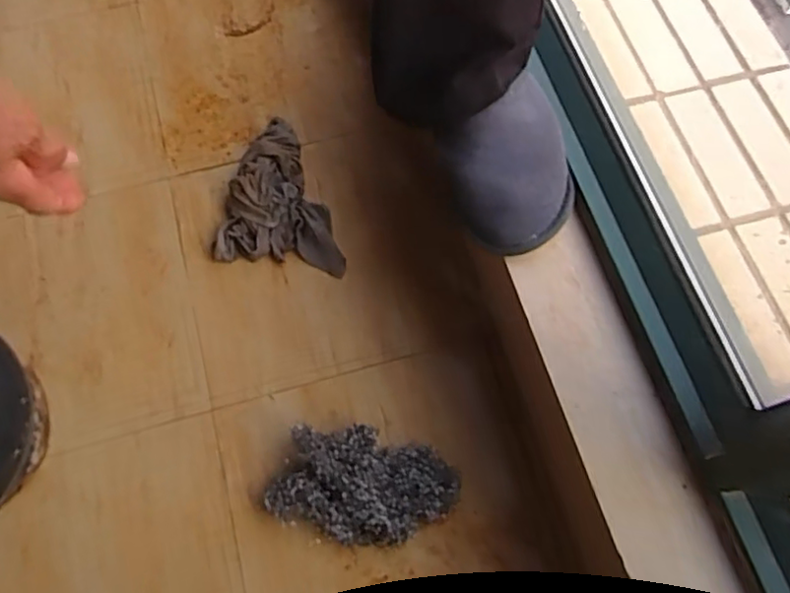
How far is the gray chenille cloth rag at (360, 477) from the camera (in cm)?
60.7
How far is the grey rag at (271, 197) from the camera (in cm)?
73.3
